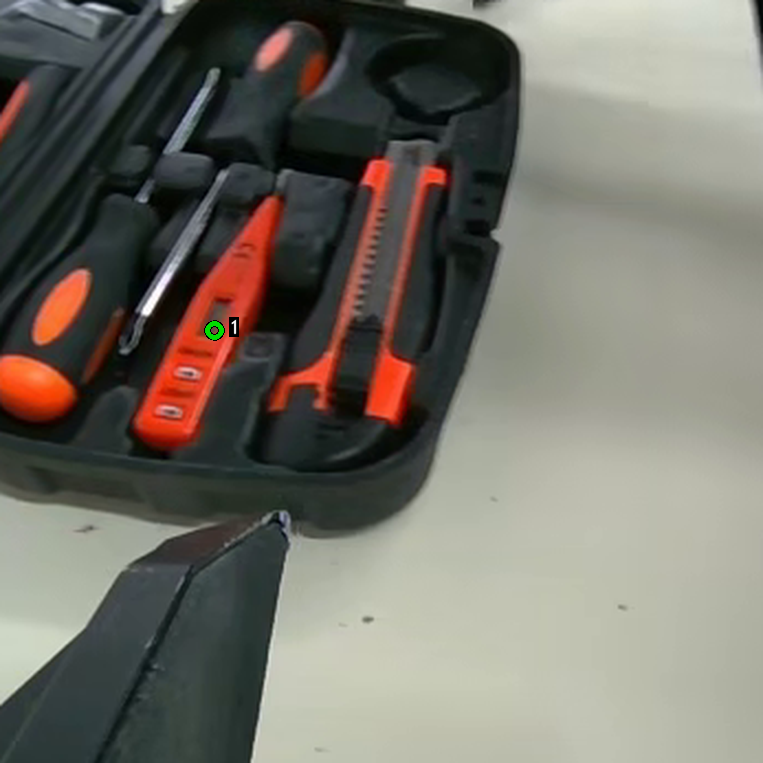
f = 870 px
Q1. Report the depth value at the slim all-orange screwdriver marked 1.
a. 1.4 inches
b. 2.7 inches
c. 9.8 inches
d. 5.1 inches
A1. c

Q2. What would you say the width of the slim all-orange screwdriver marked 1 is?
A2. 0.7 inches

